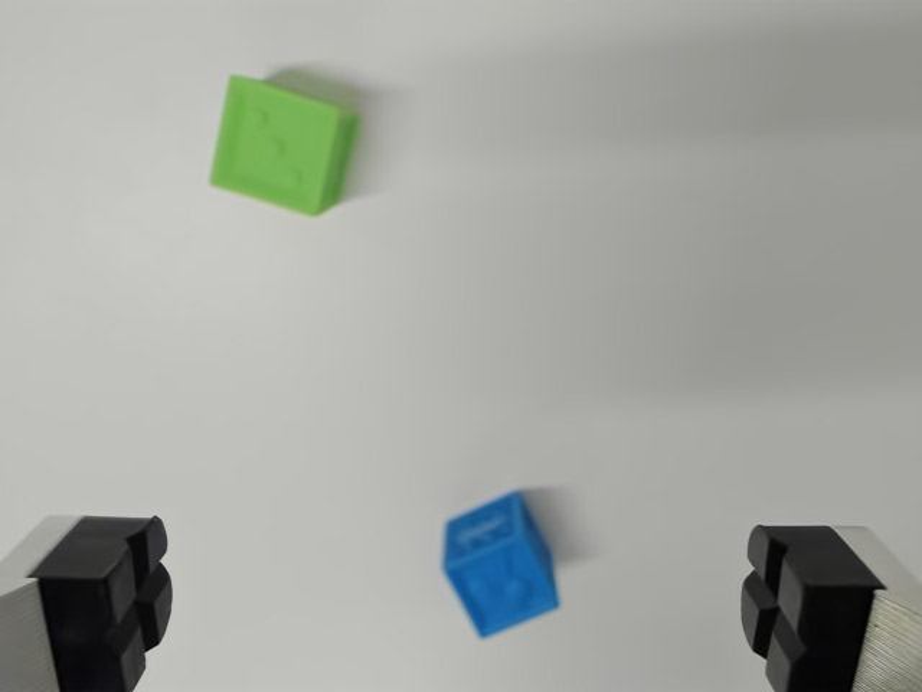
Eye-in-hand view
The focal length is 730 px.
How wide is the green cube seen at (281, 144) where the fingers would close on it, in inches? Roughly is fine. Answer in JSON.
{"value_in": 3}
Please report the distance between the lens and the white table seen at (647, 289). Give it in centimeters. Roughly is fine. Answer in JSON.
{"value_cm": 43}
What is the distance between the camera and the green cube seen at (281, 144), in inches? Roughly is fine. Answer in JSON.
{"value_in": 14}
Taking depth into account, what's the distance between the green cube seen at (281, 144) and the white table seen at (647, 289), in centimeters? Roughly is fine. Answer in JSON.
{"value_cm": 22}
